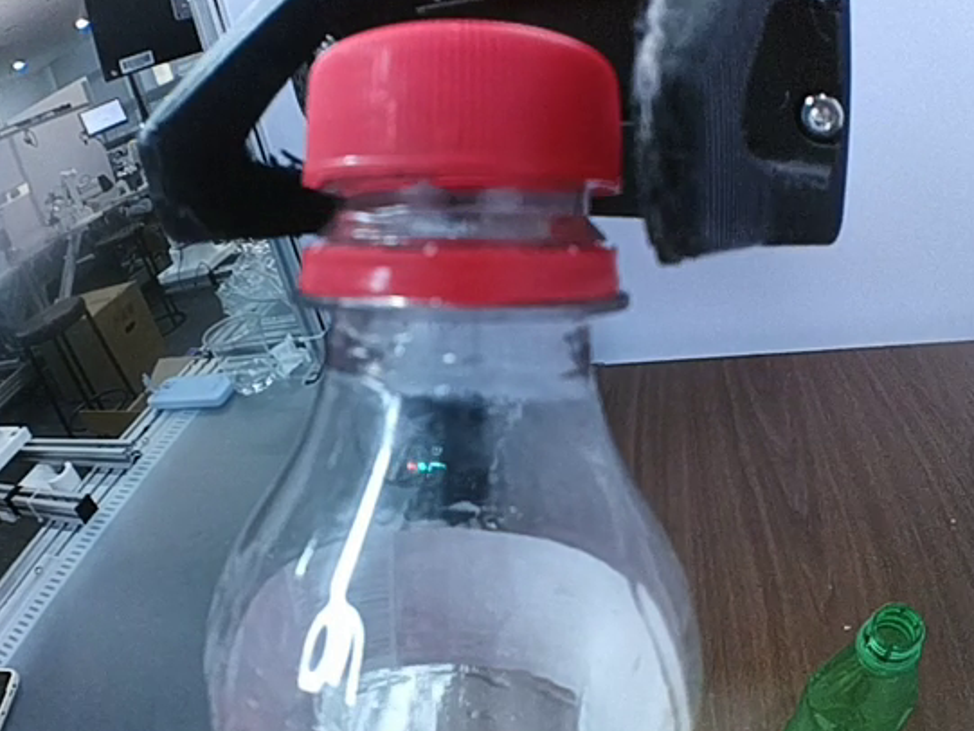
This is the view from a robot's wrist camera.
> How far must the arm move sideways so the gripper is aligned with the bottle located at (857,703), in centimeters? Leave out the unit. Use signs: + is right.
+18.8
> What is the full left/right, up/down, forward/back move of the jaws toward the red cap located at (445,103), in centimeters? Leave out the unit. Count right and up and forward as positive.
[-0.1, +8.9, -0.7]
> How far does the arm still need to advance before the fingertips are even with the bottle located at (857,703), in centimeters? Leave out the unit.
6.8
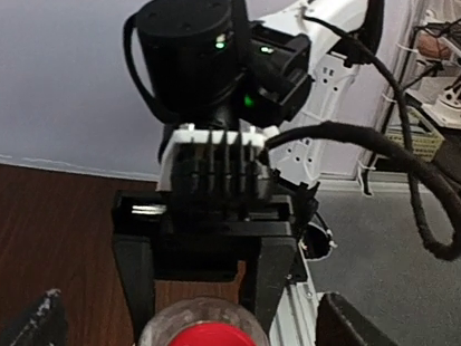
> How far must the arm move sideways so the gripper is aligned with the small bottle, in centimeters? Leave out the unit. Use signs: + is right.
+0.4
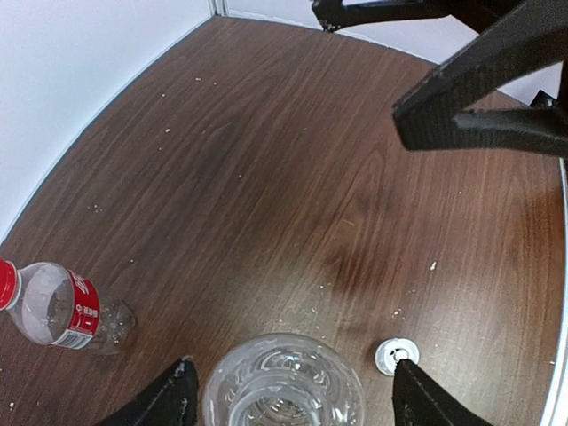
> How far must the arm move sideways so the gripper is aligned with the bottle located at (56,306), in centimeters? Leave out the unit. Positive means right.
-15.9
